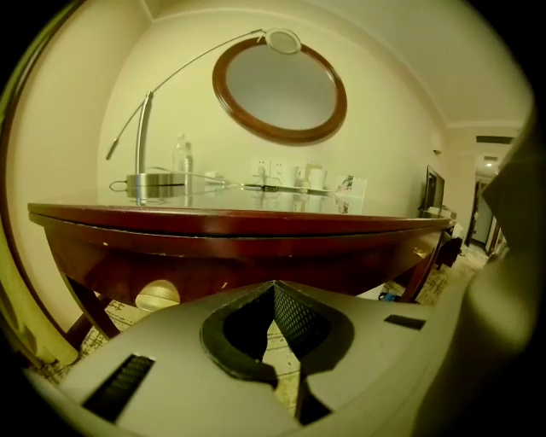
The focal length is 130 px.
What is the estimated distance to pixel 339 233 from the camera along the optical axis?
11.0cm

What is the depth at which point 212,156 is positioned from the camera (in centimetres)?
55.3

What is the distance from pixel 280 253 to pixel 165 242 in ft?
0.304

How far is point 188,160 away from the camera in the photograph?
0.529 metres

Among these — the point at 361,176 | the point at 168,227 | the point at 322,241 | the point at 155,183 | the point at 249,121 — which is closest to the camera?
the point at 168,227

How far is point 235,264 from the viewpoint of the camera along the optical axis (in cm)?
10.1

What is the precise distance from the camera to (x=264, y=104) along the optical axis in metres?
0.527

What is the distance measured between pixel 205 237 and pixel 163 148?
711 millimetres

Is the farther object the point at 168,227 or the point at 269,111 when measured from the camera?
the point at 269,111

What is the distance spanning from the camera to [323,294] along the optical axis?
7.6 centimetres

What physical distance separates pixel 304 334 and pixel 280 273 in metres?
0.053

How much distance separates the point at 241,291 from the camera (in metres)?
0.089

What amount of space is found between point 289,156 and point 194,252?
652 mm

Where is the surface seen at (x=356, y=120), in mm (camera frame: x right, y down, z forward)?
(571, -637, 632)

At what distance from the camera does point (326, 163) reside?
66.5cm

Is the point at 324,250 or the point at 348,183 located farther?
the point at 348,183

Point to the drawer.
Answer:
(200,272)

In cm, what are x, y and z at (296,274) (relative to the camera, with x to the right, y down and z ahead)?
(2.6, 5.3, 11.4)
